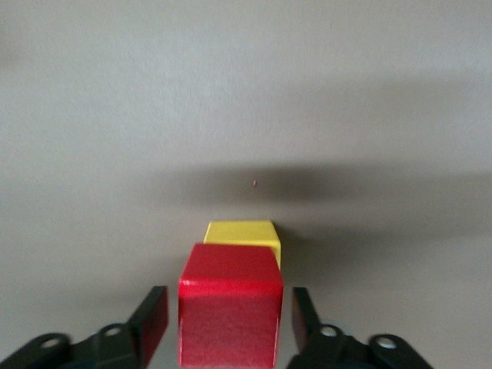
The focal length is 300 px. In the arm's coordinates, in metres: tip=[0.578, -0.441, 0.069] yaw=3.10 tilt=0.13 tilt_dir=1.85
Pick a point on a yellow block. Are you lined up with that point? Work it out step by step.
Yellow block: pixel (229, 232)
Where the gripper would land: (229, 300)
Offset right in the image: about 0.000 m
Offset up in the image: about 0.020 m
Image right, in the arm's axes = (cos(yaw), sin(yaw)) = (cos(3.10), sin(3.10)) = (-0.999, 0.042)
Image up, in the arm's axes = (-sin(yaw), cos(yaw)) = (-0.042, -0.999)
Move = offset right * image right + offset up * image up = 0.000 * (-0.999, 0.042) + 0.020 * (-0.042, -0.999) = (-0.001, -0.020) m
New position = tip + move = (0.578, -0.441) + (-0.001, -0.020) = (0.577, -0.461) m
Distance to move = sqrt((-0.001)^2 + (-0.020)^2) = 0.02002 m
Lined up (within 0.02 m)? 0.02002 >= 0.02, so no
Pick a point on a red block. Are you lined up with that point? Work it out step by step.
Red block: pixel (231, 284)
Where the gripper would land: (229, 300)
Offset right in the image: about 0.002 m
Offset up in the image: about 0.022 m
Image right, in the arm's axes = (cos(yaw), sin(yaw)) = (cos(3.10), sin(3.10)) = (-0.999, 0.042)
Image up, in the arm's axes = (-sin(yaw), cos(yaw)) = (-0.042, -0.999)
Move = offset right * image right + offset up * image up = 0.002 * (-0.999, 0.042) + 0.022 * (-0.042, -0.999) = (-0.003, -0.022) m
New position = tip + move = (0.578, -0.441) + (-0.003, -0.022) = (0.575, -0.463) m
Distance to move = sqrt((-0.003)^2 + (-0.022)^2) = 0.022 m
Lined up (within 0.02 m)? 0.022 >= 0.02, so no
